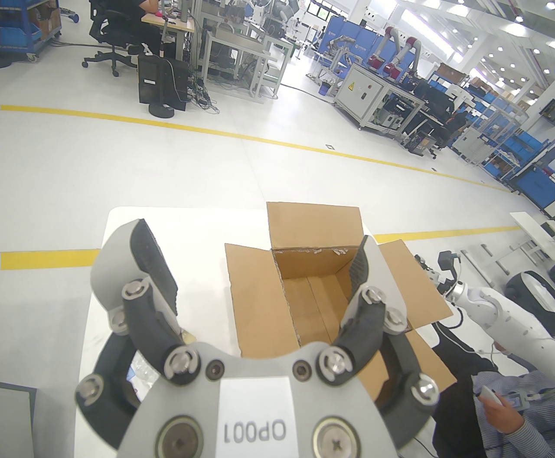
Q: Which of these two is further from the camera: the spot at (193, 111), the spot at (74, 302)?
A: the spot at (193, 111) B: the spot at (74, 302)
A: A: the spot at (193, 111)
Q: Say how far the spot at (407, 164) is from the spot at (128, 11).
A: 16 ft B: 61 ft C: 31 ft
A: A: 16 ft
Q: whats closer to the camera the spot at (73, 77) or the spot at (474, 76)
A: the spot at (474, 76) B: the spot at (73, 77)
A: B: the spot at (73, 77)
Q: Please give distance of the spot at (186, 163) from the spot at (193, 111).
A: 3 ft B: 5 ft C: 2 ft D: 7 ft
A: A: 3 ft
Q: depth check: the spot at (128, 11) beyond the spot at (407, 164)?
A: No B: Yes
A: A: No
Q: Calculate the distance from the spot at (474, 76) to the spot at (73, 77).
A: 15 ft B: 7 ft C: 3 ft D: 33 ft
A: D: 33 ft
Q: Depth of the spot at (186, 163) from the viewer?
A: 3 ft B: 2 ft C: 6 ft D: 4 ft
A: C: 6 ft
